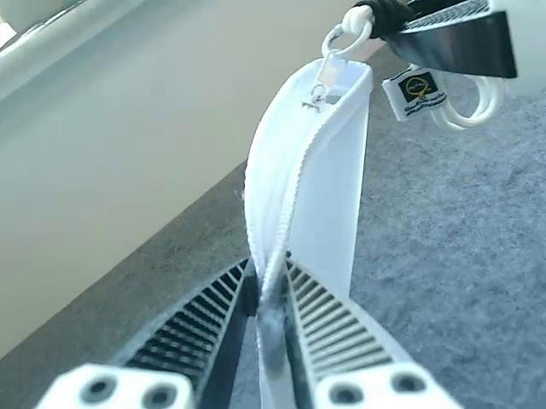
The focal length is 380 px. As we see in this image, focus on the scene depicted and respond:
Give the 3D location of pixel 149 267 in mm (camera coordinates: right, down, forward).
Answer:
(-154, 81, 486)

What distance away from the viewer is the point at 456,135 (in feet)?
1.299

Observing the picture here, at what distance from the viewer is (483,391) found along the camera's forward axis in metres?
0.235

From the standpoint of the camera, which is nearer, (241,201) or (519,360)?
(519,360)

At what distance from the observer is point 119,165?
48.9cm

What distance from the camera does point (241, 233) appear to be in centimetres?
44.9

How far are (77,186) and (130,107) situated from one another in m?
0.117

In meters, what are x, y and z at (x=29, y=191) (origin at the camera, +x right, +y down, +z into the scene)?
(-0.284, -0.015, 0.453)

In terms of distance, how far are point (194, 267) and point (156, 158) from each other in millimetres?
159

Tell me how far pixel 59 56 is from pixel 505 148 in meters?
0.453

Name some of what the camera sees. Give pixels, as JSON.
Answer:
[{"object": "slider", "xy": [320, 89]}, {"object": "white ring", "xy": [345, 36]}, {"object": "small printed tag", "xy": [414, 89]}]

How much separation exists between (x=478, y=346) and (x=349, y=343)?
21.4 cm

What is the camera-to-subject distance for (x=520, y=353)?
0.240 metres

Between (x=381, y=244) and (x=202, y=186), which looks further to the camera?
(x=202, y=186)

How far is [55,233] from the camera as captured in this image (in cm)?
48.8

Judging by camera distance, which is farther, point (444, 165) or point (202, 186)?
point (202, 186)

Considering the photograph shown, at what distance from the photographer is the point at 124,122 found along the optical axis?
1.542ft

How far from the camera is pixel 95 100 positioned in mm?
445
